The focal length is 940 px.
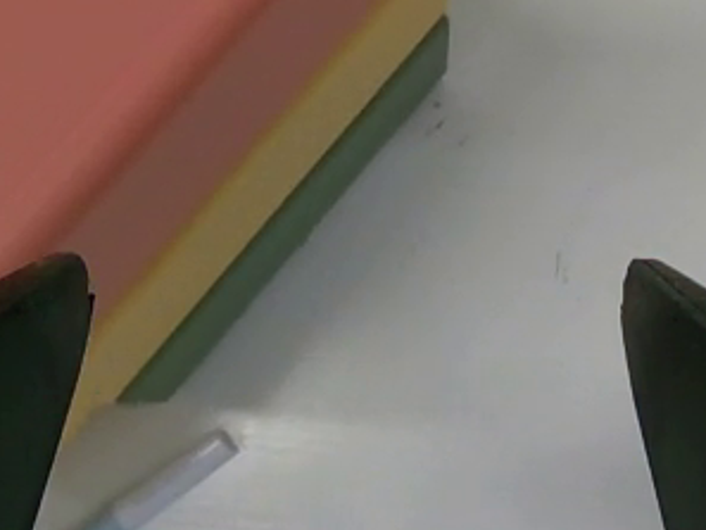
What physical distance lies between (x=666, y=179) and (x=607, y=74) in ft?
0.18

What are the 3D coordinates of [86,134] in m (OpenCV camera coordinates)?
(-0.062, -0.031, 0.216)

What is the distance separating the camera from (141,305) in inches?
11.72

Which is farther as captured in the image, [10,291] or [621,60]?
[621,60]

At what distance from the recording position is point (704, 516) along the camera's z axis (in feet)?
0.37

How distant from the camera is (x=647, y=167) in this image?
1.385ft

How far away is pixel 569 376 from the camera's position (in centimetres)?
41.4

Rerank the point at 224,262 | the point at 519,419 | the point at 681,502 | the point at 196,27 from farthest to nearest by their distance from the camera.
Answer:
the point at 519,419
the point at 224,262
the point at 196,27
the point at 681,502

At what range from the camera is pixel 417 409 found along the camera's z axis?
418 millimetres

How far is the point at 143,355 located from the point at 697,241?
24.5 centimetres

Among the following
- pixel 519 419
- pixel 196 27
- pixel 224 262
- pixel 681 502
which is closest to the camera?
pixel 681 502

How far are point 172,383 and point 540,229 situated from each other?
0.17 m

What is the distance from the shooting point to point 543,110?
43.0 centimetres

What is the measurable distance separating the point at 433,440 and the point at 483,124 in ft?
0.47

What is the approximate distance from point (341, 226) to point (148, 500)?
146 millimetres

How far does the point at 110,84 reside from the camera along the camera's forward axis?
219mm

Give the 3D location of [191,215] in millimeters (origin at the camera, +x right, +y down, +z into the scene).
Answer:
(-48, -15, 279)

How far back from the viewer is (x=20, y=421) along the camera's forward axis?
128 millimetres

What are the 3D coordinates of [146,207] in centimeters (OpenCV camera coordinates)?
(-5.4, -1.5, 24.6)

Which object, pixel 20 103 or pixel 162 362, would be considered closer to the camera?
pixel 20 103

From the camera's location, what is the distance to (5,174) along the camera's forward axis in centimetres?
21.9

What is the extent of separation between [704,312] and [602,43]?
0.34 metres

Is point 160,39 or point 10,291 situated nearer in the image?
point 10,291
